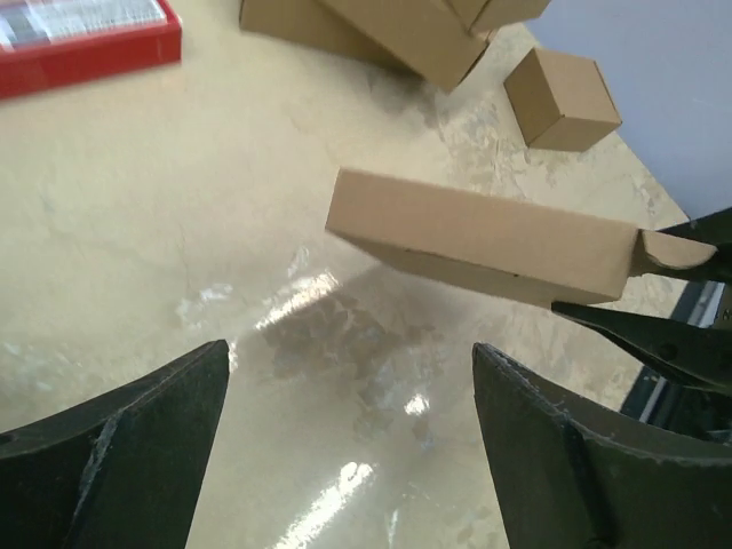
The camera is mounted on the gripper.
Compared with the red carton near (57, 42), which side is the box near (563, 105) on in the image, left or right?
right

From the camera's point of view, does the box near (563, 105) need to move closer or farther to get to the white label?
closer

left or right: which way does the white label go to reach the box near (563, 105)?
right

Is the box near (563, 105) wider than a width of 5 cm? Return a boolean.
true

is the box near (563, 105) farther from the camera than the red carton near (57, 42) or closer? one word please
farther

